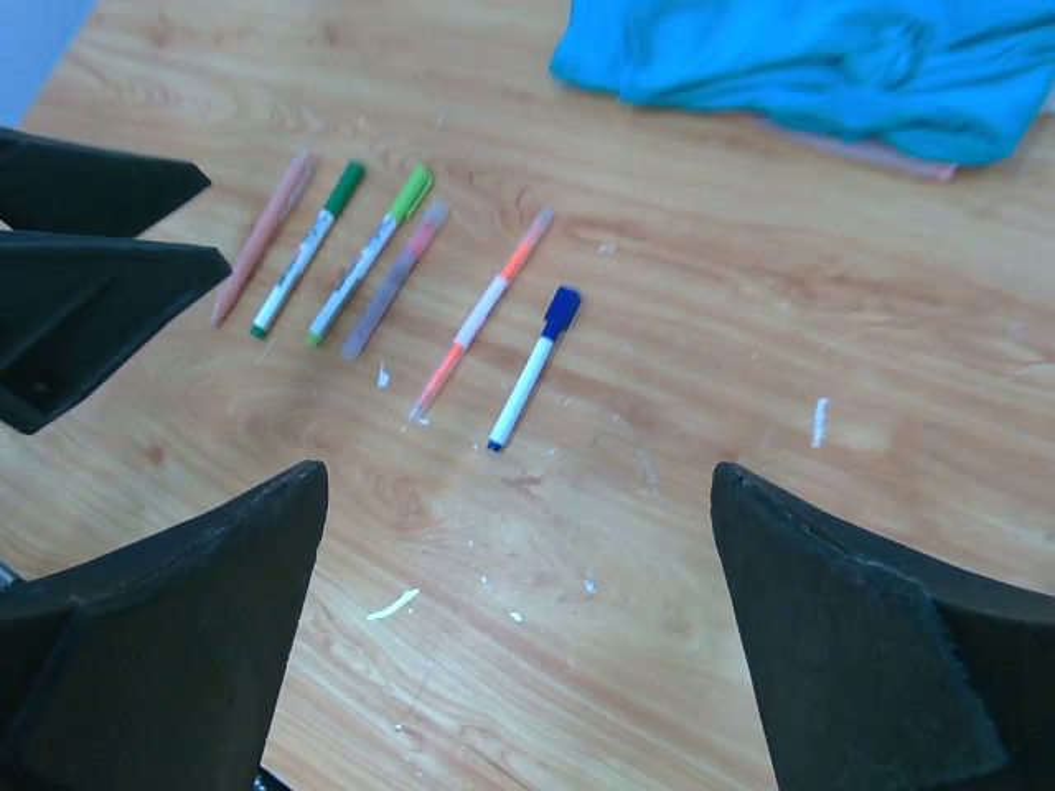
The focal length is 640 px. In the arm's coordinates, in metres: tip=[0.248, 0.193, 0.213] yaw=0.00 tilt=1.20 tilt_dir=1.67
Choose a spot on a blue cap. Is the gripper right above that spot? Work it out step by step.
Blue cap: pixel (566, 304)
Spot straight below the gripper: (609, 548)
Error right in the image: about -0.018 m
Error up in the image: about 0.138 m
Image right, in the arm's axes = (cos(yaw), sin(yaw)) = (cos(0.00), sin(0.00)) = (1.000, 0.000)
Image up, in the arm's axes = (-sin(yaw), cos(yaw)) = (0.000, 1.000)
Move = error right * image right + error up * image up = -0.018 * (1.000, 0.000) + 0.138 * (0.000, 1.000) = (-0.018, 0.138) m
Target = tip + move = (0.248, 0.193) + (-0.018, 0.138) = (0.230, 0.331) m
Distance to move = sqrt((-0.018)^2 + 0.138^2) = 0.139 m
Lined up (within 0.02 m)? 0.139 >= 0.02, so no
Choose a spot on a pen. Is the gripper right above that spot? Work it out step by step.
Pen: pixel (419, 182)
Spot straight below the gripper: (609, 548)
Error right in the image: about -0.115 m
Error up in the image: about 0.241 m
Image right, in the arm's axes = (cos(yaw), sin(yaw)) = (cos(0.00), sin(0.00)) = (1.000, 0.000)
Image up, in the arm's axes = (-sin(yaw), cos(yaw)) = (0.000, 1.000)
Move = error right * image right + error up * image up = -0.115 * (1.000, 0.000) + 0.241 * (0.000, 1.000) = (-0.115, 0.241) m
Target = tip + move = (0.248, 0.193) + (-0.115, 0.241) = (0.133, 0.434) m
Distance to move = sqrt((-0.115)^2 + 0.241^2) = 0.267 m
Lined up (within 0.02 m)? 0.267 >= 0.02, so no
